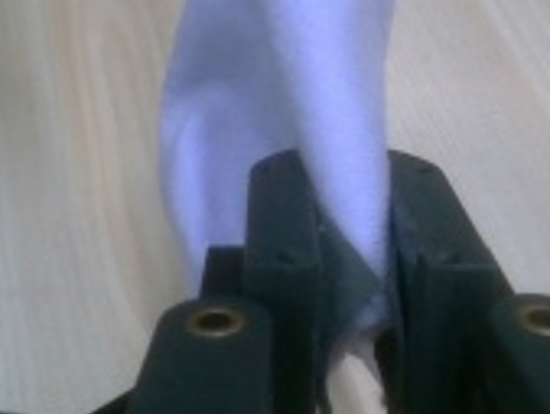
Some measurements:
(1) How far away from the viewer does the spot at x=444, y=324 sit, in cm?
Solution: roughly 7.5 cm
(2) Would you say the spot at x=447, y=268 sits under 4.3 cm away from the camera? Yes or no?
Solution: no
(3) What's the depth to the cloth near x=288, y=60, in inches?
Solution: roughly 3.7 in
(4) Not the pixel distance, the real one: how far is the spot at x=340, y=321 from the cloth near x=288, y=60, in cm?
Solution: roughly 3.5 cm
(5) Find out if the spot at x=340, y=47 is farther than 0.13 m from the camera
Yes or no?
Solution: no
